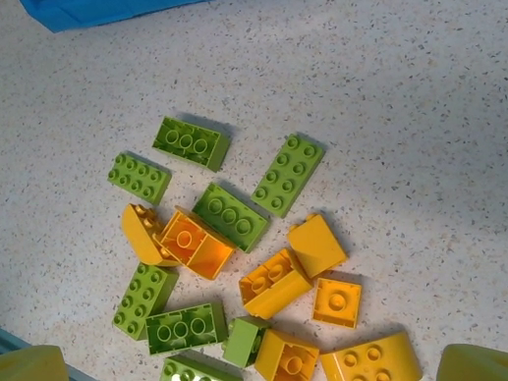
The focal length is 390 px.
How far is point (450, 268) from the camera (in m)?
0.262
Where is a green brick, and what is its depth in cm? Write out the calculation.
Location: (299, 156)
Edges: (266, 209), (308, 142)
Span in pixels = √((308 - 266)² + (209 - 142)²) = 79 px
True span ≈ 6.4 cm
Distance from the camera = focal length × true span / span in pixels = 390 × 6.4 / 79 = 31.6 cm
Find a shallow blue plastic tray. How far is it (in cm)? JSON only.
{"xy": [63, 6], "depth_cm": 38.8}
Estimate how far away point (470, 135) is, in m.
0.272
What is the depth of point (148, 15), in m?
0.412
